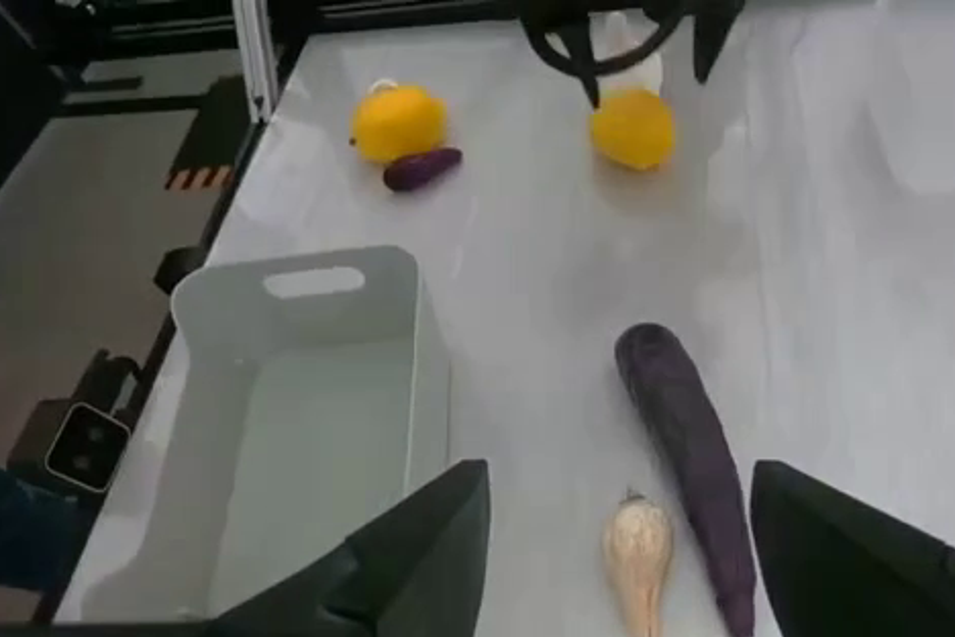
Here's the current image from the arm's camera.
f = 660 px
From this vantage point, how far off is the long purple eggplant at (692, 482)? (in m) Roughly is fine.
0.32 m.

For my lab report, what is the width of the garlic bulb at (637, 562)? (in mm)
30 mm.

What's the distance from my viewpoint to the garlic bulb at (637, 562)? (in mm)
303 mm.

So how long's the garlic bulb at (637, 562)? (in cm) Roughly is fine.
6 cm.

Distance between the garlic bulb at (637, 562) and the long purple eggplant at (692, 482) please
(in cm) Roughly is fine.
5 cm.

